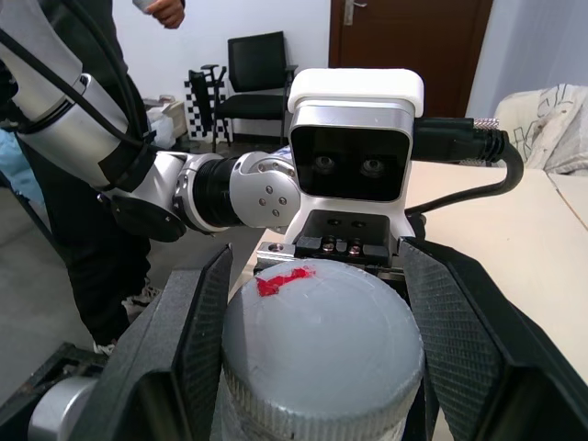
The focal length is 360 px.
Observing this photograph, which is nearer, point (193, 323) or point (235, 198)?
point (193, 323)

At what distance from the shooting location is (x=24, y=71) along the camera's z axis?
220 millimetres

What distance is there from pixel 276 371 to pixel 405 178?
9.6cm

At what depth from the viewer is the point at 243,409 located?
0.075 metres

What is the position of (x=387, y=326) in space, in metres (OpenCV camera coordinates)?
(0.024, 0.025, 0.083)

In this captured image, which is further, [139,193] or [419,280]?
[139,193]

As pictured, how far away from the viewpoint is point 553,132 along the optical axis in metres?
1.059

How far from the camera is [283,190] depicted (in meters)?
0.253

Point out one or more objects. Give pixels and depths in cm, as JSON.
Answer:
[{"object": "grey lid", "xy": [321, 344], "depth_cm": 8.0}]

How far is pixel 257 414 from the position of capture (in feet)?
0.237

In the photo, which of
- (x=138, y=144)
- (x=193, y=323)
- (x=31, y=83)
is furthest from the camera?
(x=138, y=144)

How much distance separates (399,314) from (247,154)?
0.204 m

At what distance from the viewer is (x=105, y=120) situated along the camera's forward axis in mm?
258

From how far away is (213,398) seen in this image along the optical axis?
0.246 feet

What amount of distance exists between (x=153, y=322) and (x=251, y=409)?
27 mm

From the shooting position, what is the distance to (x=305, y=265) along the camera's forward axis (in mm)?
98

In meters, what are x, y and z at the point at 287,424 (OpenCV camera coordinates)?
(0.001, 0.040, 0.069)

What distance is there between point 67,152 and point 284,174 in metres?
0.155
